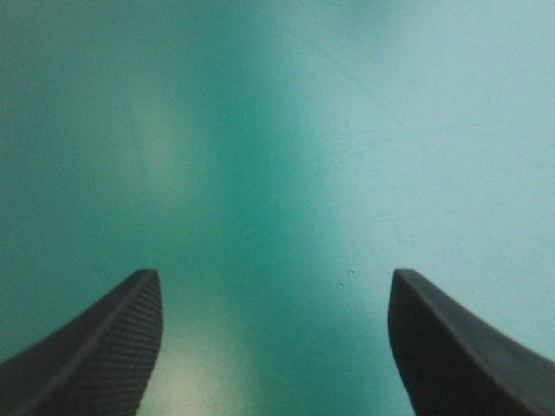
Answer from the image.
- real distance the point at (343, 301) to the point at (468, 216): 116 mm
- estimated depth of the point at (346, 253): 342 mm
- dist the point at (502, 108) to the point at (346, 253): 174 mm
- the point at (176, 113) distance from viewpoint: 411 mm
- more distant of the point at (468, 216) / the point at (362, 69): the point at (362, 69)
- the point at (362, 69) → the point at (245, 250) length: 192 mm
